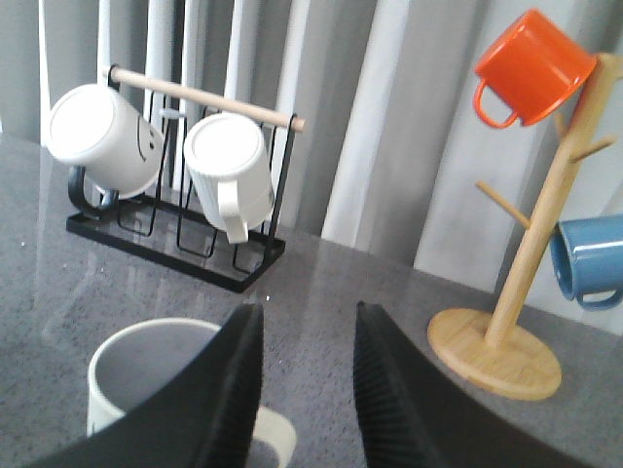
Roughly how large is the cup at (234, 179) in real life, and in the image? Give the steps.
Actual size ≈ 12.1 cm
Endpoints: (212, 115), (251, 228)
Size in the image = √((251 − 212)² + (228 − 115)²) = 120 px
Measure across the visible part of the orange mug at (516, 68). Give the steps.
Actual size ≈ 7.6 cm
Endpoints: (491, 45), (558, 106)
Size in the image = √((558 − 491)² + (106 − 45)²) = 91 px
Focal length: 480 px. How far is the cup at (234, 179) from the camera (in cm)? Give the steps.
Distance = focal length × actual size ÷ size in the image = 480 × 12.1 ÷ 120 = 48.4 cm
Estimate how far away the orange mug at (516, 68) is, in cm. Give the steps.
Distance = focal length × actual size ÷ size in the image = 480 × 7.6 ÷ 91 = 40.1 cm
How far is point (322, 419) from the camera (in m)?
0.36
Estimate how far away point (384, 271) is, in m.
0.62
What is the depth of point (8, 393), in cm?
31.9
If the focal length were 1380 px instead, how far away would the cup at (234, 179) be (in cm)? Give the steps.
Distance = focal length × actual size ÷ size in the image = 1380 × 12.1 ÷ 120 = 139.2 cm
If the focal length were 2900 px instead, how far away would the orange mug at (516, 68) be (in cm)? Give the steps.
Distance = focal length × actual size ÷ size in the image = 2900 × 7.6 ÷ 91 = 242.2 cm
